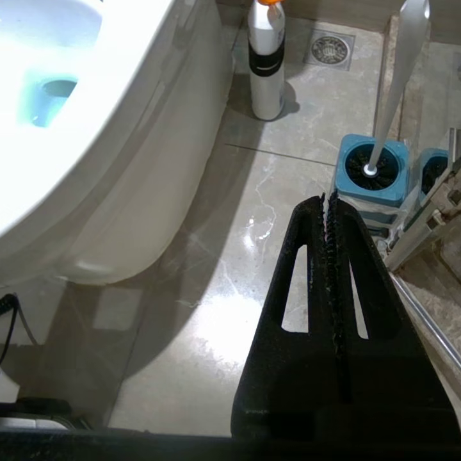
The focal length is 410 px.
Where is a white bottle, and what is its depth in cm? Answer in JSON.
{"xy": [265, 20], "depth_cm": 61.2}
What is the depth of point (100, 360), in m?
0.659
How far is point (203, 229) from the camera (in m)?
0.741
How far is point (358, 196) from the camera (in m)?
0.584
